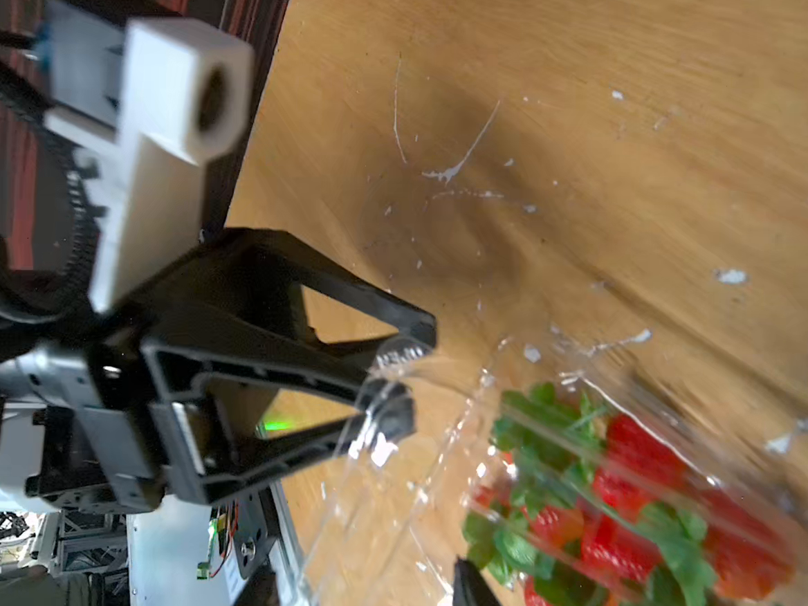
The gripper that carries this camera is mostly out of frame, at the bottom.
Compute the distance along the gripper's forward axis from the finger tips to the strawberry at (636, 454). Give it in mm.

approximately 45mm

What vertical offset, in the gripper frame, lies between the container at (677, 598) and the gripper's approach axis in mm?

down: 22mm

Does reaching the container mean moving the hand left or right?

right

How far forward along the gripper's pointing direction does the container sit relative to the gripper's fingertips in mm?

approximately 14mm

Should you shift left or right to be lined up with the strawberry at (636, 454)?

right

